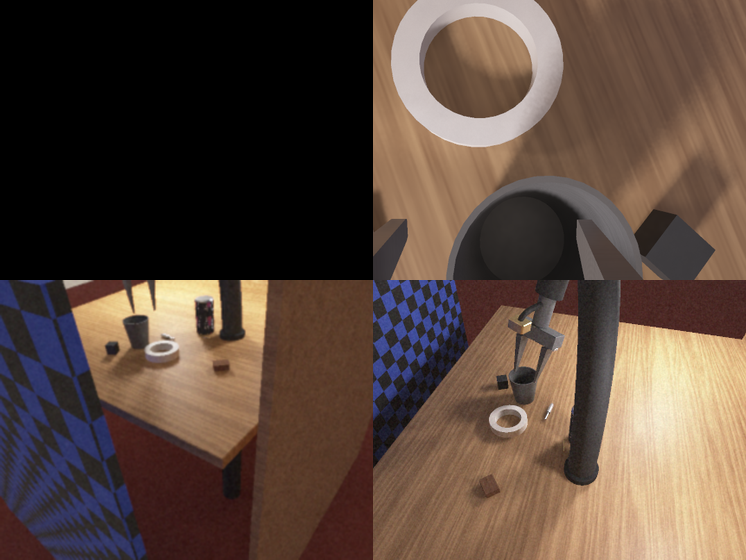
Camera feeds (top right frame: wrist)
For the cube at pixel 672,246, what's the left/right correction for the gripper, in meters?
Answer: 0.106 meters right.
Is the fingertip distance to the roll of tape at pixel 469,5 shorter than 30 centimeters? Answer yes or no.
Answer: Yes.
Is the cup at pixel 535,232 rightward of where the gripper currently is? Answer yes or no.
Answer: Yes.
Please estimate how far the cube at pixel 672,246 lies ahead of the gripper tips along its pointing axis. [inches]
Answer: 3.2 inches.
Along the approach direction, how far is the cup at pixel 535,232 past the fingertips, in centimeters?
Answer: 10.2 centimeters.
